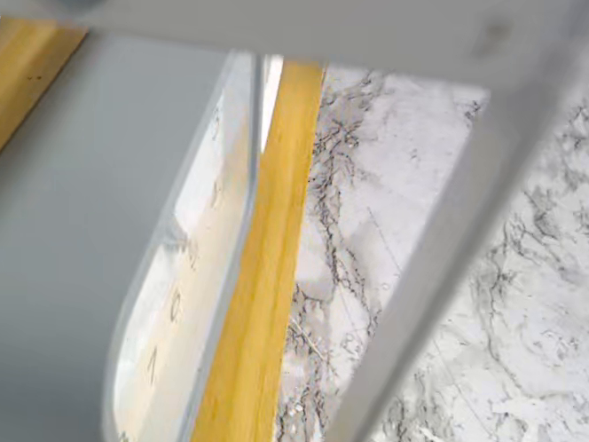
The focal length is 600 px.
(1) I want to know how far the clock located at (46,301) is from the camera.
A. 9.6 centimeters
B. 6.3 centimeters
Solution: A
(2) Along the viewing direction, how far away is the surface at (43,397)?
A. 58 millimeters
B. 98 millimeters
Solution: B
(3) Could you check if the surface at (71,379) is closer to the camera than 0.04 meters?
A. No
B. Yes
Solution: A
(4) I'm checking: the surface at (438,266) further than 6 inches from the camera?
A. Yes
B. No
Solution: B
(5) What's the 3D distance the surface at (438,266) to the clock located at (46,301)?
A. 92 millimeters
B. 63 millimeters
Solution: B
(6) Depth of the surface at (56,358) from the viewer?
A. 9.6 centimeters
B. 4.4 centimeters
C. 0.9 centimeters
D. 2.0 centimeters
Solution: A
